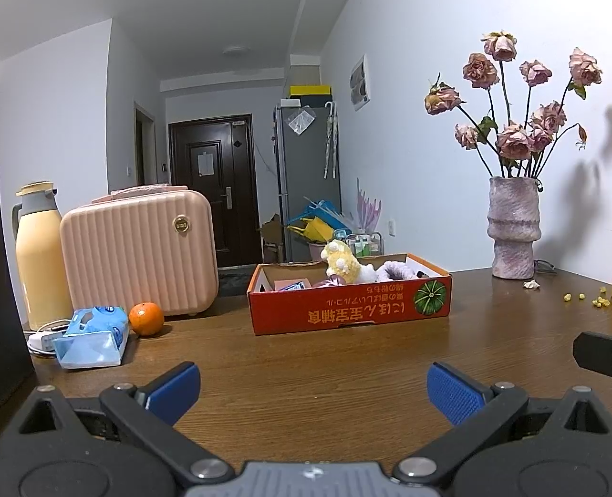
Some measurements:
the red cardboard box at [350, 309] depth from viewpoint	544 millimeters
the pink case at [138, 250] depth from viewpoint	605 millimeters
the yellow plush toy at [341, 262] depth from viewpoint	681 millimeters
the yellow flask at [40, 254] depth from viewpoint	580 millimeters
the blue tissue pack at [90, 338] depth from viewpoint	429 millimeters
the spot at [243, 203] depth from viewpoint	4909 millimeters
